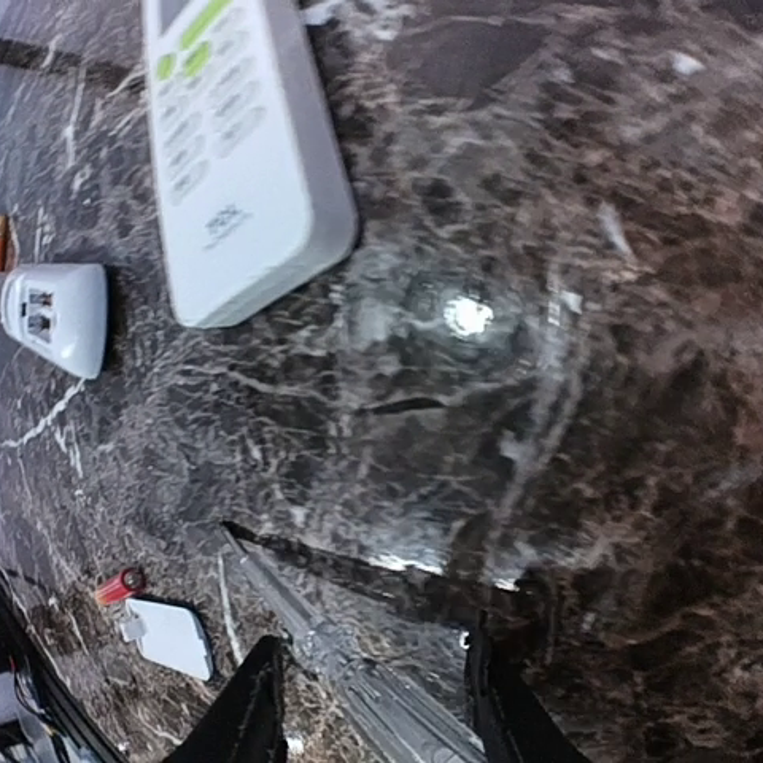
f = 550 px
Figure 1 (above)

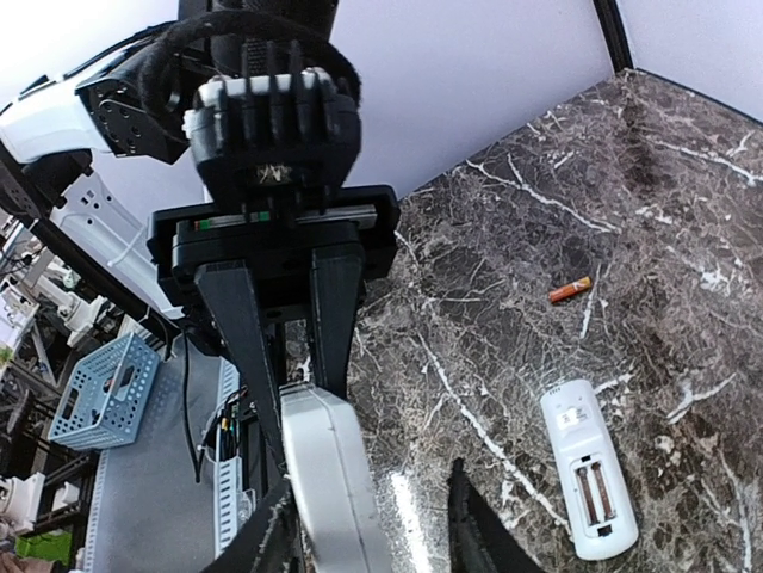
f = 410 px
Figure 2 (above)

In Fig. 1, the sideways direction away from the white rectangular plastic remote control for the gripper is right.
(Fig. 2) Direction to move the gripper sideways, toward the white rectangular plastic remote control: right.
